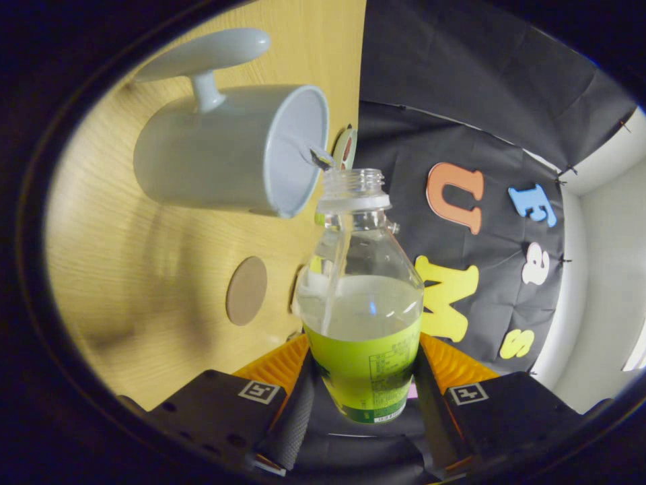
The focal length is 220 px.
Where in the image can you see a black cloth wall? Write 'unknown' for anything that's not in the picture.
[484, 101]
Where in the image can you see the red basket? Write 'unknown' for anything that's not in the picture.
unknown
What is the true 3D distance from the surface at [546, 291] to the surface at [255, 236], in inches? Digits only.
51.7
